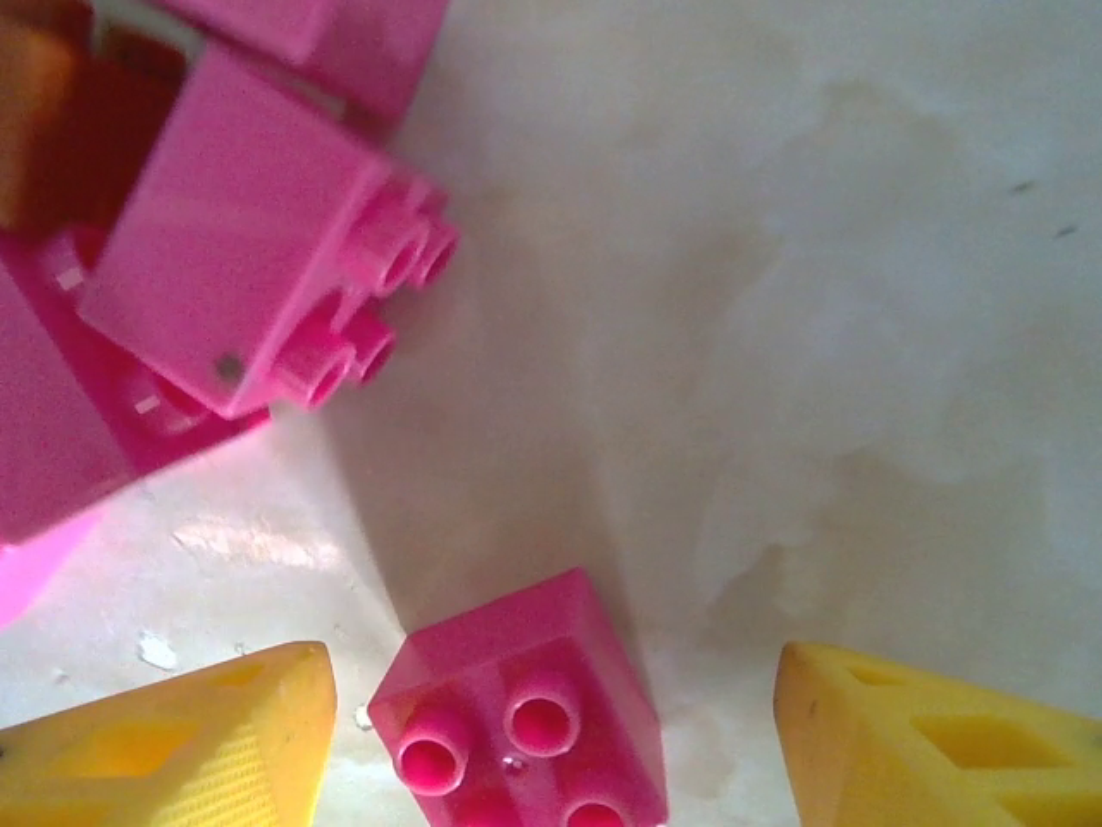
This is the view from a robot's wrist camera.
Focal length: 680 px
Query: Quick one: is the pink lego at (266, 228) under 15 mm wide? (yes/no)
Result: no
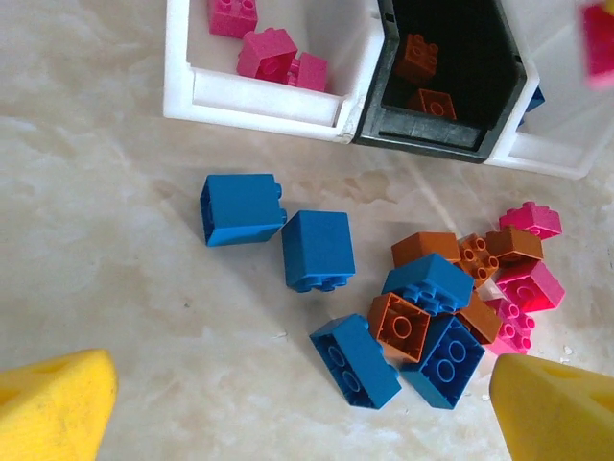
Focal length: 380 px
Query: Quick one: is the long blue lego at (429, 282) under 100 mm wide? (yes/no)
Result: yes
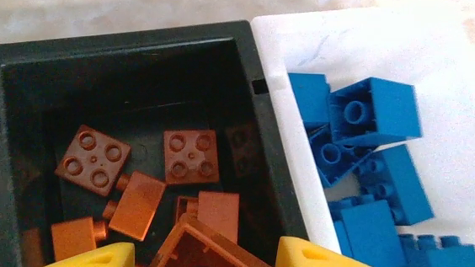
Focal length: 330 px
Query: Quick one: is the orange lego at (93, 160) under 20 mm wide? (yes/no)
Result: no
